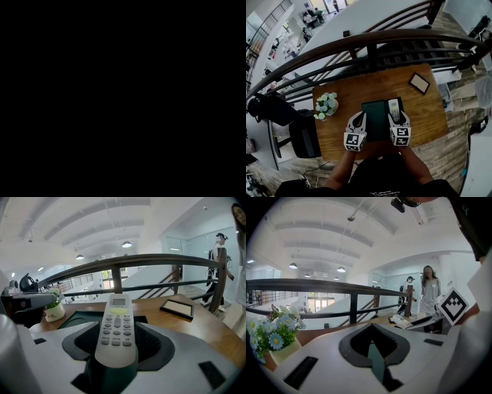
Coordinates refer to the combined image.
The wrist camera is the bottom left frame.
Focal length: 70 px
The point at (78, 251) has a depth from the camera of 4.14 meters.
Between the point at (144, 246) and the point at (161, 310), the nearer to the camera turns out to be the point at (161, 310).
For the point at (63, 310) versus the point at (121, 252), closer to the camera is the point at (63, 310).
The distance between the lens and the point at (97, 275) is 6.90 meters.
